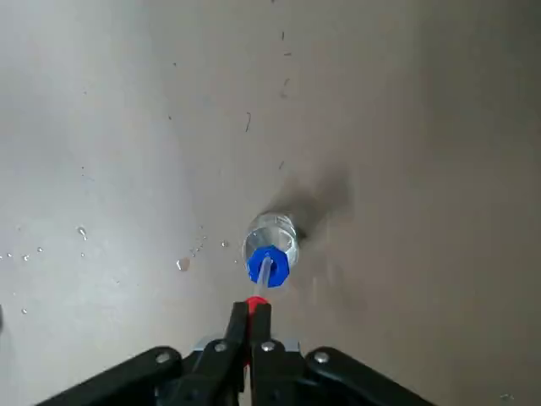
Query: Where along the depth axis is point (226, 294), counting from the camera, in inches? No need to be exact.
Result: ~16 inches
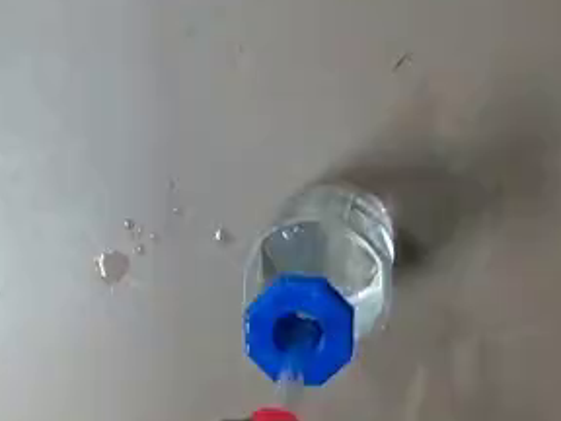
Query: Where along the depth axis is point (24, 20), counting from the camera, in inches? No need to be exact.
Result: ~13 inches
